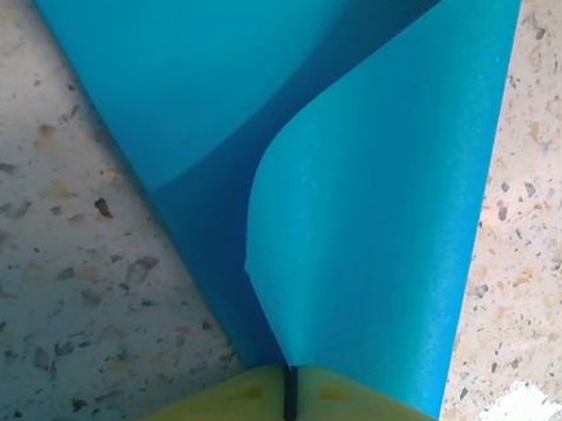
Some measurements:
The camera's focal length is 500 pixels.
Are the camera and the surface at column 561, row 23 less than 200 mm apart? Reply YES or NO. YES
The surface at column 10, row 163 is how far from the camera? 78 mm
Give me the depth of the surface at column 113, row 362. 85 mm
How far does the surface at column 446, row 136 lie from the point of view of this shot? 104 mm
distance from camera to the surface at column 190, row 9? 87 mm
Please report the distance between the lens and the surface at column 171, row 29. 85 mm
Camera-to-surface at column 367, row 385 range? 101 mm
